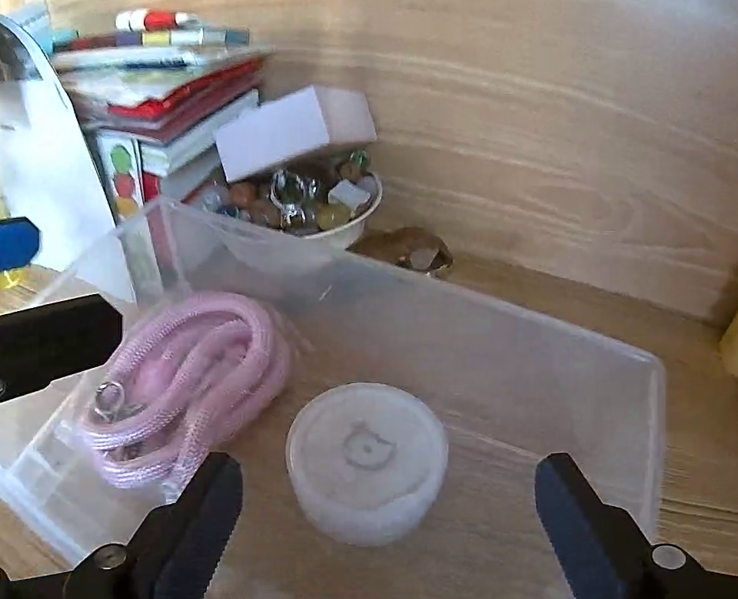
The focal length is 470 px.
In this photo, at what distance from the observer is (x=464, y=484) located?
0.657ft

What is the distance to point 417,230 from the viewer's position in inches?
12.50

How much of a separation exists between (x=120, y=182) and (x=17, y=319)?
7.40 inches

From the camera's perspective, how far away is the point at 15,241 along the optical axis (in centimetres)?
13.3

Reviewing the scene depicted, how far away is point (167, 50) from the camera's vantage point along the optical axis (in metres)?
0.228

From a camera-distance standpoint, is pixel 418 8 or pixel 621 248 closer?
pixel 418 8

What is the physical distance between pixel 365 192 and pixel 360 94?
68 millimetres

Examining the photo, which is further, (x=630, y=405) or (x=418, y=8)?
(x=418, y=8)

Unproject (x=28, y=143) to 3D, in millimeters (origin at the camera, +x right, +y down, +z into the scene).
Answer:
(-208, -101, 225)

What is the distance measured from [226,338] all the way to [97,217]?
114 millimetres

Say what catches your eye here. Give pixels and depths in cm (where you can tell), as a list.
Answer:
- bagged pink cord (194, 384)
- round white jar (367, 461): 17.5 cm
- clear plastic bin (648, 415)

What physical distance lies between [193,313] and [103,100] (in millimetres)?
124

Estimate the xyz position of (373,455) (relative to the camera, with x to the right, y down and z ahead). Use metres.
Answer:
(0.001, 0.060, 0.177)

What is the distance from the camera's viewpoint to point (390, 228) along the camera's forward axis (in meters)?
0.337

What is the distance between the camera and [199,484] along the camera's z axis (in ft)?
0.305

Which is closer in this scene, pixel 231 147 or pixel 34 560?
pixel 34 560

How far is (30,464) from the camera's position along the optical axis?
0.589 ft

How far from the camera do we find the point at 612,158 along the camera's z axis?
253 mm
